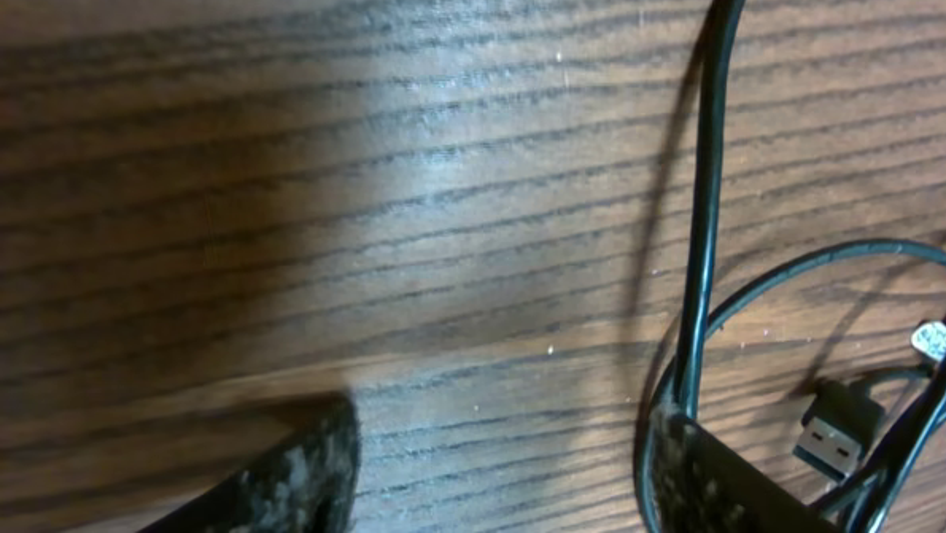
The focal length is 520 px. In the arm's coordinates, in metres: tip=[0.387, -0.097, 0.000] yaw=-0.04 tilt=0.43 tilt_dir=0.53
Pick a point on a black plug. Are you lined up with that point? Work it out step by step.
Black plug: pixel (843, 416)
Going straight down, the gripper lands at: (485, 398)
Offset right in the picture ≈ 0.094 m
Offset up in the picture ≈ -0.018 m
Picture right, in the arm's axes = (cos(yaw), sin(yaw)) = (cos(-0.04), sin(-0.04)) = (0.999, -0.040)
Picture up, in the arm's axes = (-sin(yaw), cos(yaw)) = (0.040, 0.999)
Move = offset right × picture right + offset up × picture up = 0.094 × (0.999, -0.040) + (-0.018) × (0.040, 0.999) = (0.093, -0.022) m
Goal = tip + move = (0.387, -0.097) + (0.093, -0.022) = (0.480, -0.119) m
Length of the move = √(0.093² + (-0.022)²) = 0.096 m
Lined up (within 0.02 m)? 0.096 ≥ 0.02, so no
